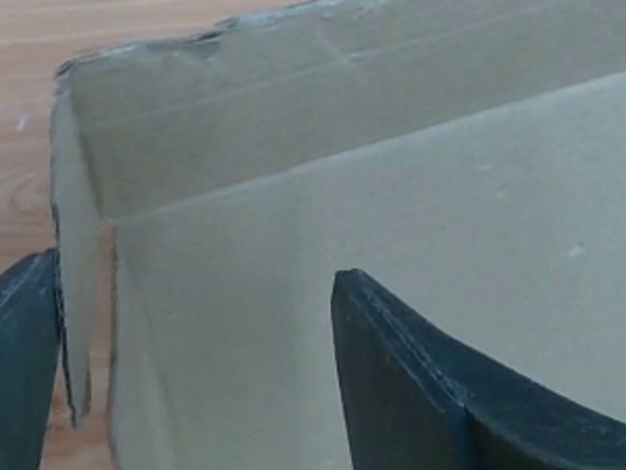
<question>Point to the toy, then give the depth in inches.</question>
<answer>I can't find the toy in this picture.</answer>
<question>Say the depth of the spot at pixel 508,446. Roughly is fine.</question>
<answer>The depth is 3in.</answer>
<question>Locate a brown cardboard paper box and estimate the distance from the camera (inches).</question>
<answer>496,190, 9in</answer>
